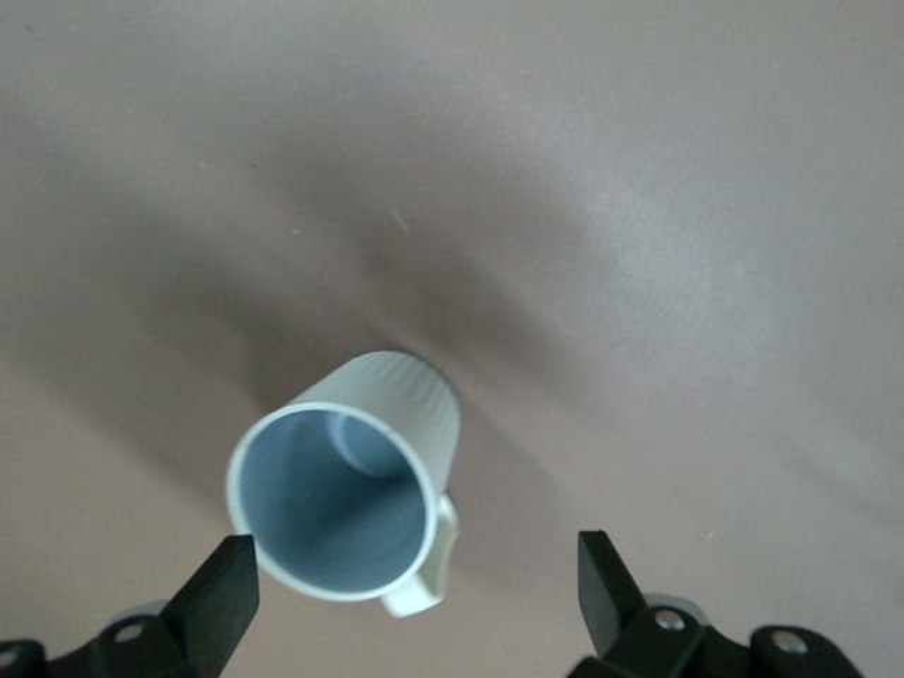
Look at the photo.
Lining my fingers up with the cup takes a sideways move of 4.9 cm to the left.
The approach depth from the fingertips to the cup is about 11.5 cm.
